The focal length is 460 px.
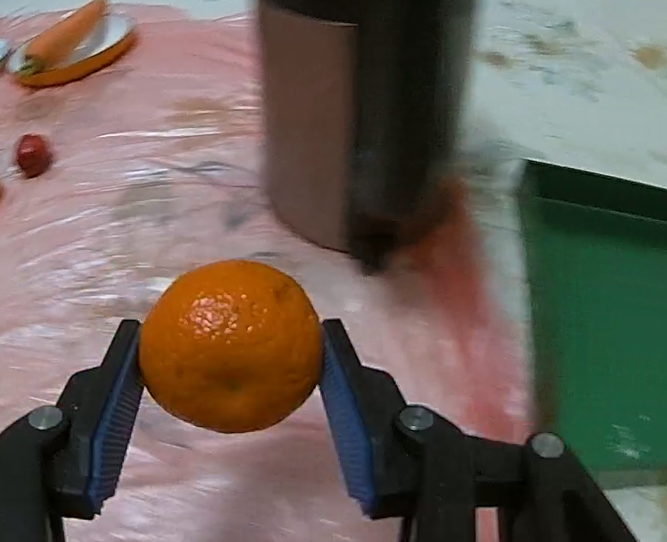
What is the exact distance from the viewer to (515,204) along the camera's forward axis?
0.318 meters

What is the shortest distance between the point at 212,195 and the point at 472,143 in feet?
0.709

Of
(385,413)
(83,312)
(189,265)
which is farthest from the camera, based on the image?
(189,265)

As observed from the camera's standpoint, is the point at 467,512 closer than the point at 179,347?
Yes

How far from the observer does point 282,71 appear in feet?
0.750

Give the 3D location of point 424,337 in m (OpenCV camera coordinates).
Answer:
(0.051, 0.037, 0.251)

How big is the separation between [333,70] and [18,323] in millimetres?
235

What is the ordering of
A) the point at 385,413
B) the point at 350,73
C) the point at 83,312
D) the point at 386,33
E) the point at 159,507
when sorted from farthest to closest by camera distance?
1. the point at 83,312
2. the point at 350,73
3. the point at 159,507
4. the point at 386,33
5. the point at 385,413

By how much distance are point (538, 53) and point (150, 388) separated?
545mm

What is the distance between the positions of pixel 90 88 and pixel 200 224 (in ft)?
0.810

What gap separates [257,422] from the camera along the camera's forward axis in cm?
10.5

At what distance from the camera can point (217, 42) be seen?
0.442 meters

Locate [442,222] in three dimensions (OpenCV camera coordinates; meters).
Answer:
(0.076, -0.031, 0.311)

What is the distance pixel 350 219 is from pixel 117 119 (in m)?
0.242

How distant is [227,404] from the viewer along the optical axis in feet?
0.327

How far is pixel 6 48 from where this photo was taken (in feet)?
1.461

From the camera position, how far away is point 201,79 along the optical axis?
40.0 cm

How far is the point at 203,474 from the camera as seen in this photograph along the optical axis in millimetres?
186

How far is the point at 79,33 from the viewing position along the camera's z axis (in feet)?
1.444

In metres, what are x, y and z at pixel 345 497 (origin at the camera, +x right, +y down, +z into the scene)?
(0.010, 0.098, 0.182)

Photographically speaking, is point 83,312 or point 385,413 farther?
point 83,312

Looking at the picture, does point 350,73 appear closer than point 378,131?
No

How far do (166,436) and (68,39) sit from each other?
18.90 inches
